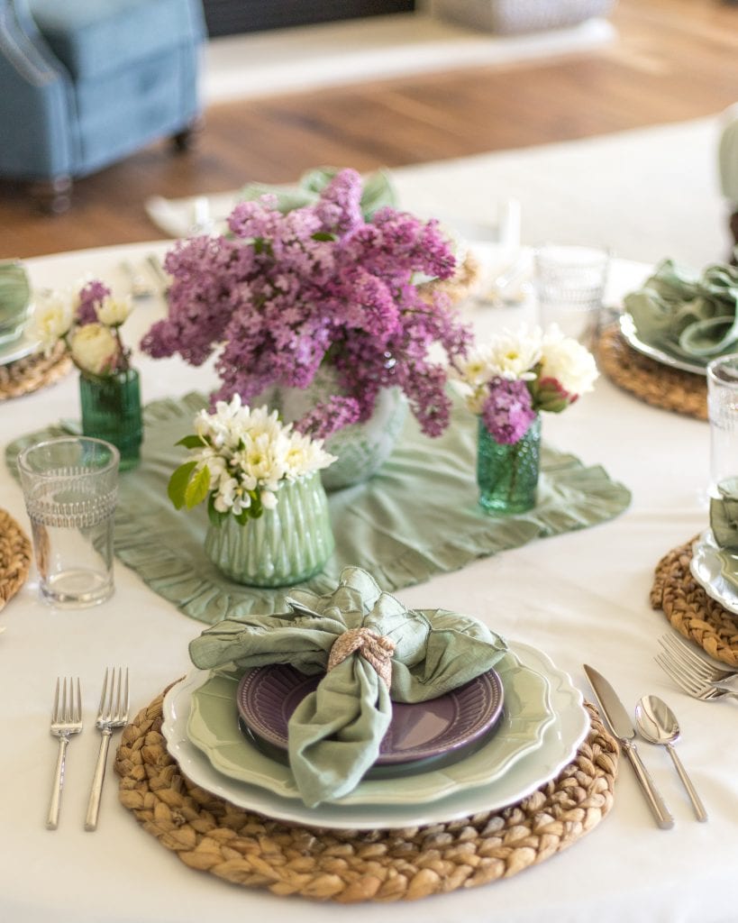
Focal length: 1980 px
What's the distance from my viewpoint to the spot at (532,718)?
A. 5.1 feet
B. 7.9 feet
A

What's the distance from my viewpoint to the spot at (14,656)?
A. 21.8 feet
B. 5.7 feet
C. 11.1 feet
B

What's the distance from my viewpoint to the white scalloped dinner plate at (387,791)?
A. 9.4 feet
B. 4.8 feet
B

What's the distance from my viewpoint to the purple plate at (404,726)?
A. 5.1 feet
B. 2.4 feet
A

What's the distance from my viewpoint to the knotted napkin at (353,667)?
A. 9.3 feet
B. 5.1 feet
B

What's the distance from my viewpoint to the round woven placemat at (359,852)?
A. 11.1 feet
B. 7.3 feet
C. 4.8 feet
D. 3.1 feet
C

